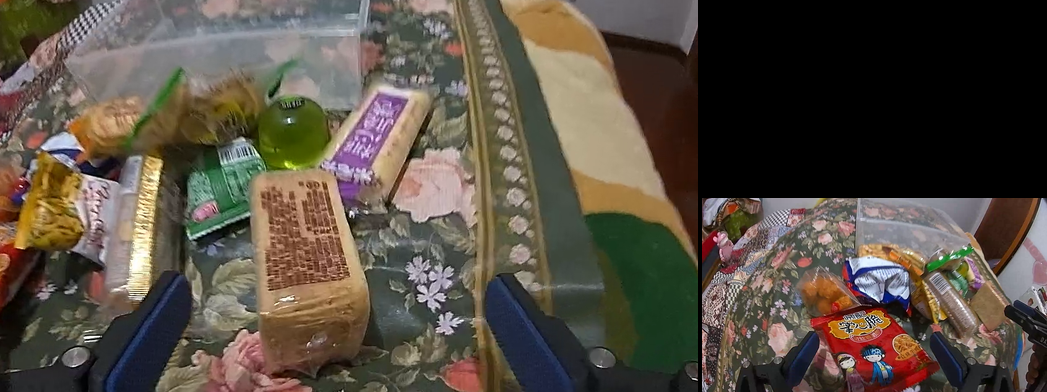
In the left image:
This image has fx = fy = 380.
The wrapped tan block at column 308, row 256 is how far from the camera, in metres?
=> 0.159
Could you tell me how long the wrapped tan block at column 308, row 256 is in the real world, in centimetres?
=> 9.9
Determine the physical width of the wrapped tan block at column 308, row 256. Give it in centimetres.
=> 4.4
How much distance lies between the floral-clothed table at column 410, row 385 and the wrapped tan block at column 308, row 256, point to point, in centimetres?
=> 8.3
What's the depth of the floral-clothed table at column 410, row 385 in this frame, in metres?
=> 0.163
